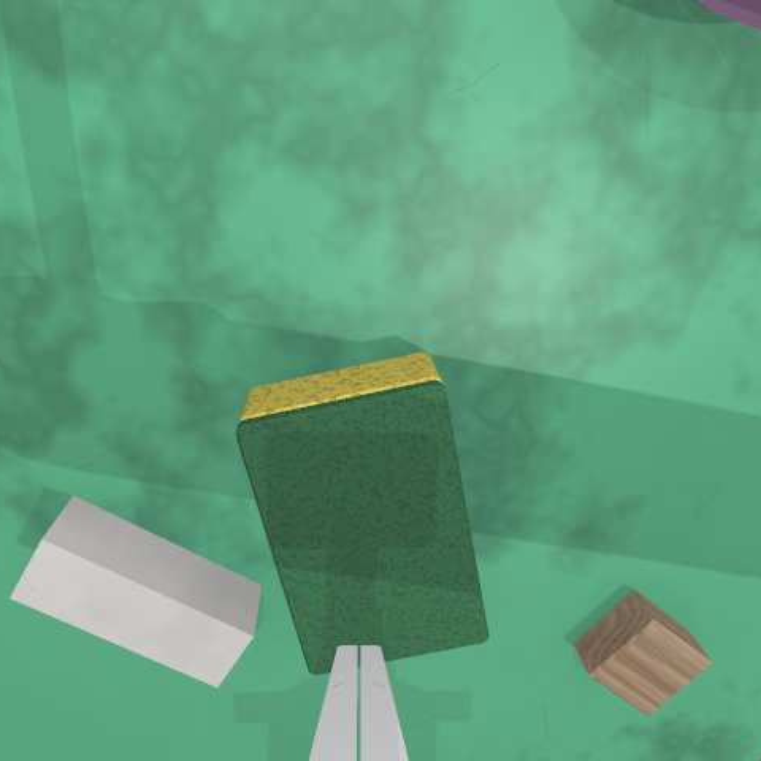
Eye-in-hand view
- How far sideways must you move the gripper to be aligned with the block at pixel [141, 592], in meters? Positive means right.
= -0.077
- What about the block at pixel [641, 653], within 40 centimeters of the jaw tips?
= Yes.
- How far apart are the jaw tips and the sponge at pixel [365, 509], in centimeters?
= 8.9
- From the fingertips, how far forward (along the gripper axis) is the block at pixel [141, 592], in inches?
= 3.1
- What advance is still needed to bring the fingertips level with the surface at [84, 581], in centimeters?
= 7.9
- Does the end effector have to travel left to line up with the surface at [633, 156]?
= No.
